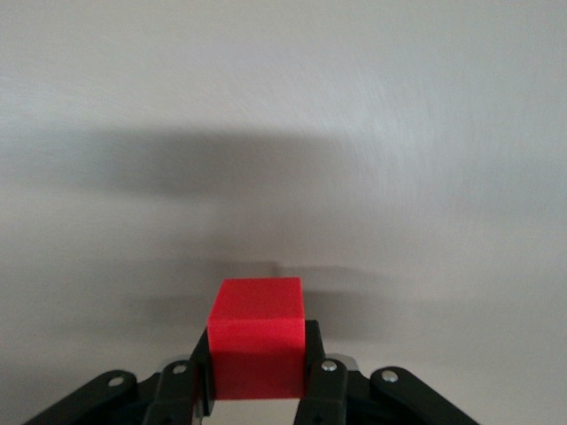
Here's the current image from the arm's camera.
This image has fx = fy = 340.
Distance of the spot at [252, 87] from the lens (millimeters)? 162 millimeters
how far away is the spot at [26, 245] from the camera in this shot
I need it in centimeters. 18.1 centimeters
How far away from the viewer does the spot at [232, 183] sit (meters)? 0.172 meters
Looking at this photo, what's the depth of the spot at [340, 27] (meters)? 0.156 meters
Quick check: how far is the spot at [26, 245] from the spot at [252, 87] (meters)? 0.147 meters
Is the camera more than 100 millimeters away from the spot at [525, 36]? yep
